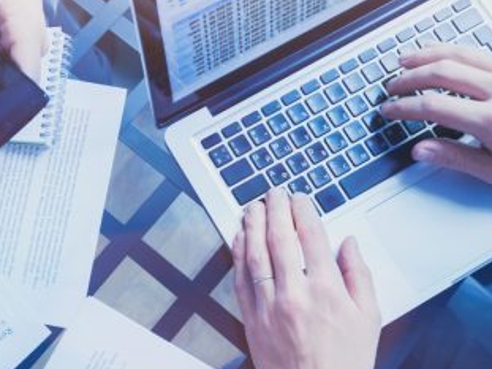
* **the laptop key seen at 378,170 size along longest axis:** 9 centimetres.
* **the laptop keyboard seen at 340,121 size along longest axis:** 27 centimetres.
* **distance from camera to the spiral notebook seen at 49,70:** 87 centimetres.
